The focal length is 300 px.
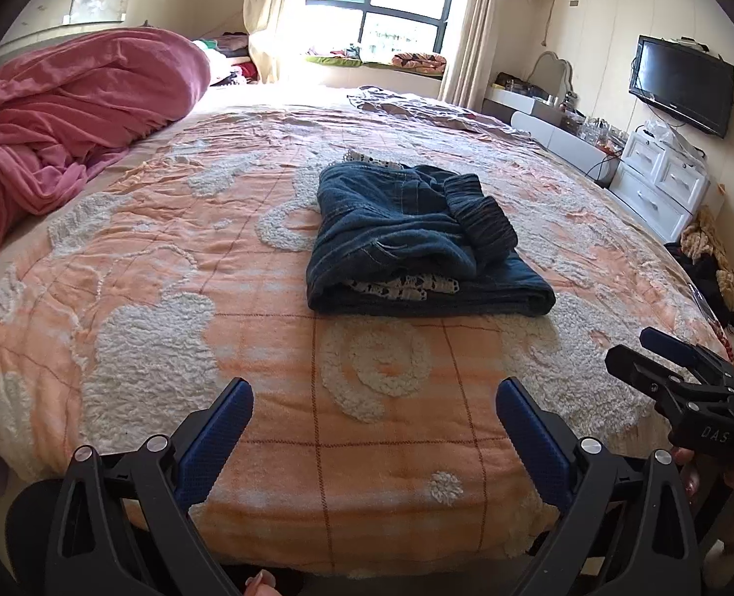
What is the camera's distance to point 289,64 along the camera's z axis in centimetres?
198.2

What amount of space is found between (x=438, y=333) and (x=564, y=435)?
0.384ft

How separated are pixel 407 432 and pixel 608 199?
83.6cm

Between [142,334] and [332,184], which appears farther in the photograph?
[332,184]

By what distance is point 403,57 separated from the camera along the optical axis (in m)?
2.166

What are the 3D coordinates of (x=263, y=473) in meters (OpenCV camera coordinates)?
(-0.047, 0.079, 0.115)

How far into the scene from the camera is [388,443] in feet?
0.435

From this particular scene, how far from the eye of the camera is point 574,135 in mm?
1595

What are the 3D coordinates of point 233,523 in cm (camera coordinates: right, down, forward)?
(-6.2, 10.3, 10.0)

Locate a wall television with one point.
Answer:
[682, 85]

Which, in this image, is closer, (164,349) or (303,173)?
(164,349)

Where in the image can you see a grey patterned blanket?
[429, 108]

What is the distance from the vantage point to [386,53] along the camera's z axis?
2.201 metres

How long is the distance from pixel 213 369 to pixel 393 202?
18.6 centimetres

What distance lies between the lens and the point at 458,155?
55.3 centimetres

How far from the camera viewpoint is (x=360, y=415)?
13.9 cm

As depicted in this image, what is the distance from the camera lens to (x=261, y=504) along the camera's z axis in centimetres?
10.6

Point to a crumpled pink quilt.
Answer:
[69, 124]

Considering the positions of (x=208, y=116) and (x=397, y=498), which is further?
(x=208, y=116)

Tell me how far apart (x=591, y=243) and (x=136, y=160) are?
2.668 feet
